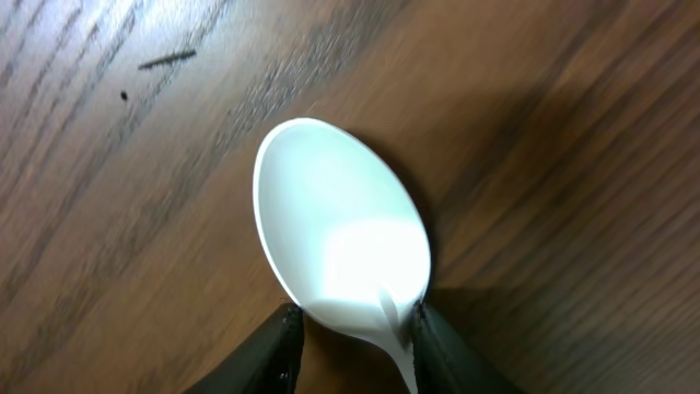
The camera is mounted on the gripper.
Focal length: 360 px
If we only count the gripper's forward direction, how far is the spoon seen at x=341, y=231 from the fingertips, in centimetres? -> 1.1 cm
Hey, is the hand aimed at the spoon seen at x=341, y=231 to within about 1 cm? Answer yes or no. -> no
